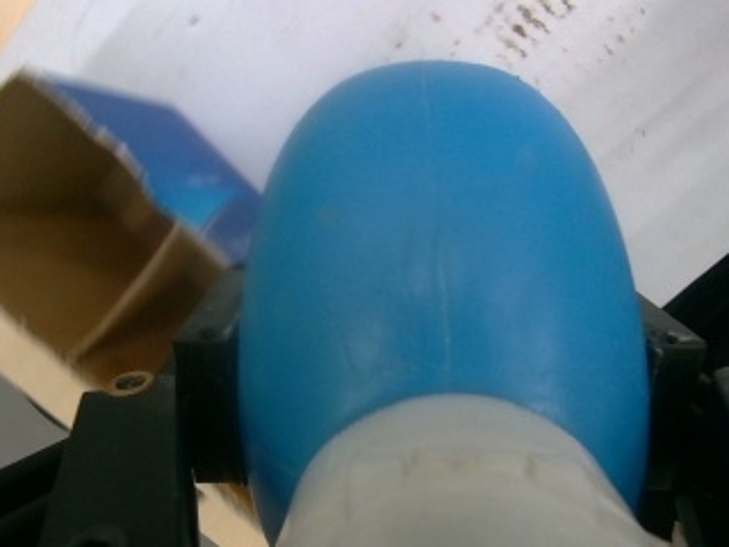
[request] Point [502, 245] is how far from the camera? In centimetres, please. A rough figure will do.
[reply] 7 centimetres.
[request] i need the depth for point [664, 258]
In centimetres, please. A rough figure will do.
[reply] 39 centimetres.
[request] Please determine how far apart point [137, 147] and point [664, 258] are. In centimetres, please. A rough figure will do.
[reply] 38 centimetres.
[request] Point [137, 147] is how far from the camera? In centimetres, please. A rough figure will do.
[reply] 25 centimetres.
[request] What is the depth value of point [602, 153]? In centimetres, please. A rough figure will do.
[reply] 37 centimetres.
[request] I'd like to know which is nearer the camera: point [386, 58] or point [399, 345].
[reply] Point [399, 345].
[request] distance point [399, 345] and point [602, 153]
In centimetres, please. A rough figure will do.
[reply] 36 centimetres.
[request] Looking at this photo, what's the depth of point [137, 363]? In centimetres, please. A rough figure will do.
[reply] 28 centimetres.
